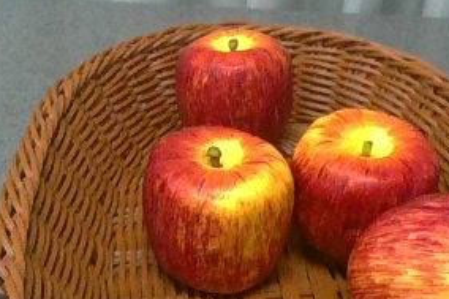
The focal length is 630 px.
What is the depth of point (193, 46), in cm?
36.9
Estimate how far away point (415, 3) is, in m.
0.67
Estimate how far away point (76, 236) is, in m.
0.29
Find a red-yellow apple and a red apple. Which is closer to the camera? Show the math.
Red-yellow apple: pixel (437, 266), depth ~ 21.7 cm
Red apple: pixel (218, 187), depth ~ 26.3 cm
Compare the depths: 21.7 < 26.3
Closer to the camera: red-yellow apple
